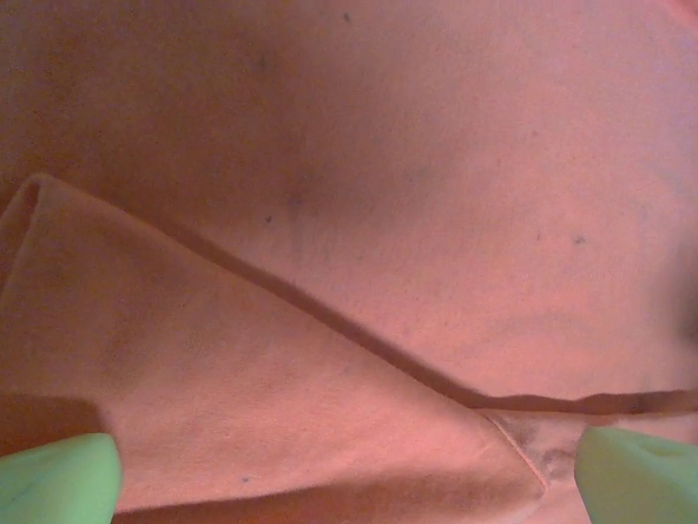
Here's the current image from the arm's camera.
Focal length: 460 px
Prompt: Across and up/down, how far is the cloth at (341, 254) from where the TCP is pointing?
Options: left by 0.1 cm, down by 2.0 cm | left by 0.1 cm, up by 2.0 cm
Response: left by 0.1 cm, up by 2.0 cm

Prompt: How deep is the cloth relative to the fingertips, in the gripper's pointing direction?
Options: 5.7 cm | 3.1 cm
Response: 5.7 cm

